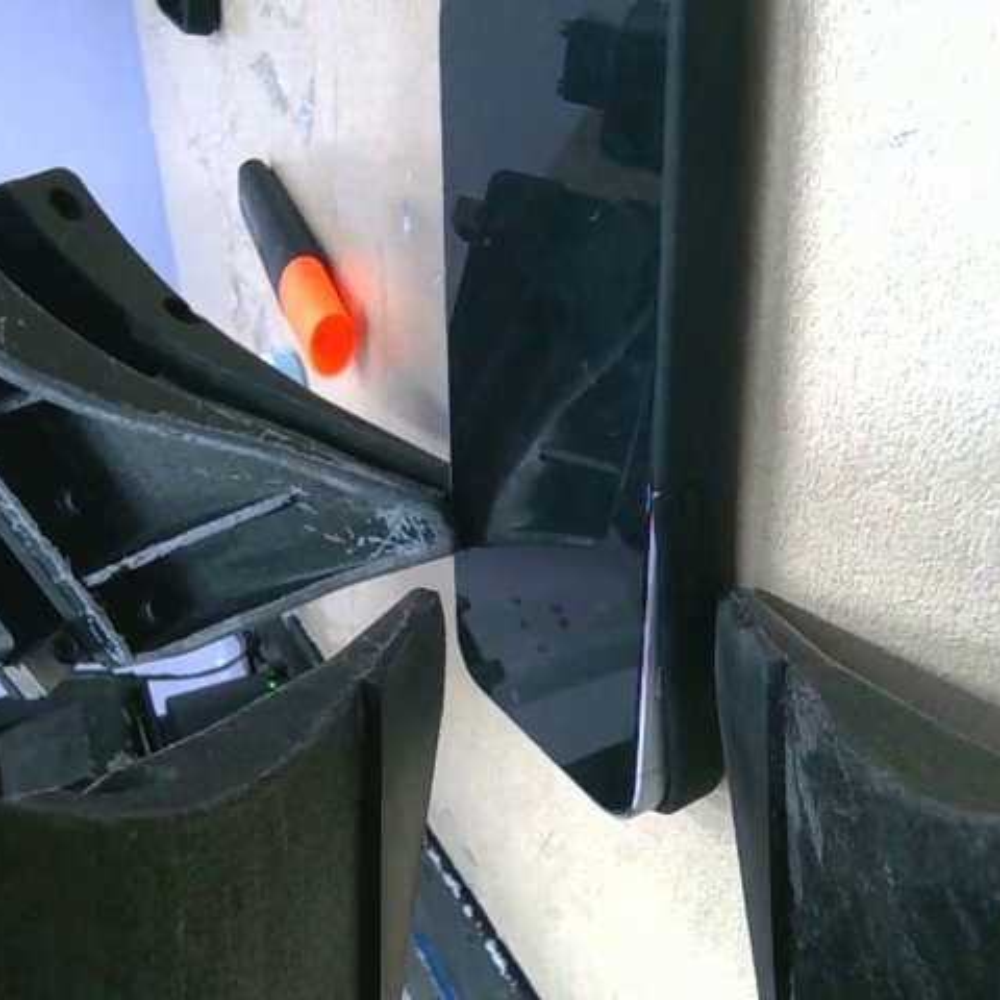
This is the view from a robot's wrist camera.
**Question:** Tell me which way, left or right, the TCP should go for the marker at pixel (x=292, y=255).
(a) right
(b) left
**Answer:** (b)

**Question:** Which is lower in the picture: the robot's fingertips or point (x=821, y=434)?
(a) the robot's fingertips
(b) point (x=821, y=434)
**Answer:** (a)

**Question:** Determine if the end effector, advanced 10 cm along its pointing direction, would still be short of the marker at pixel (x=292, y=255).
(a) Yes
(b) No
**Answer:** (a)

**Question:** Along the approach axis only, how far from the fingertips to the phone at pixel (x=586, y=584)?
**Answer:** 0.8 cm

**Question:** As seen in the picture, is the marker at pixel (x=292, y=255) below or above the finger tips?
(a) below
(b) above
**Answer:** (b)

